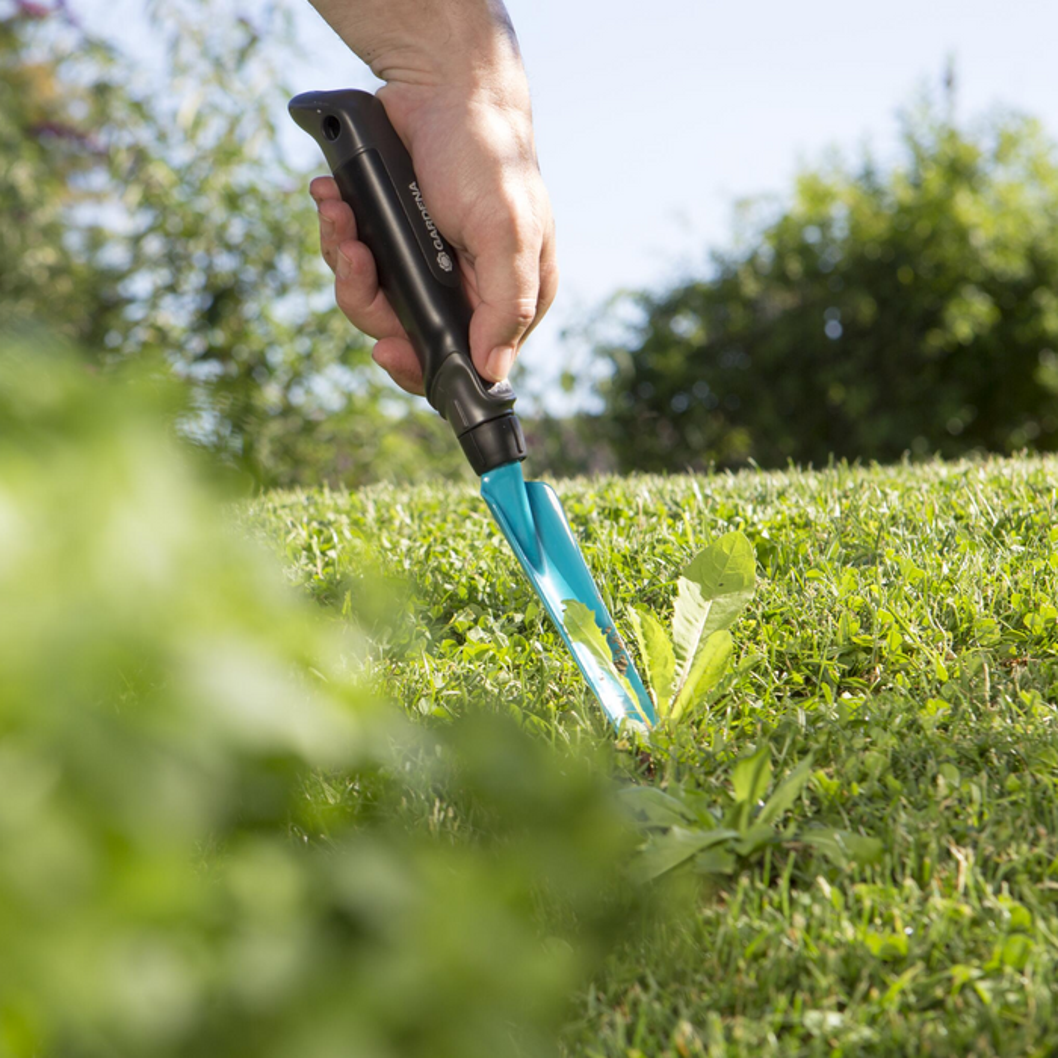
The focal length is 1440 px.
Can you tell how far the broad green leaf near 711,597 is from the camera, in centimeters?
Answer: 56.2 centimeters from the camera.
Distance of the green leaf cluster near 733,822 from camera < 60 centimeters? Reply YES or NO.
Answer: YES
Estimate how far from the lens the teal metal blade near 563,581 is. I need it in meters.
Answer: It's about 0.578 meters away.
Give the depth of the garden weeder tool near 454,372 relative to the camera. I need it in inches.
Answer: Somewhere near 22.7 inches.
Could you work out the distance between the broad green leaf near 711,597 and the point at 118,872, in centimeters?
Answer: Roughly 32.9 centimeters.
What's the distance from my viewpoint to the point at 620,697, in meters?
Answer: 0.545 meters from the camera.
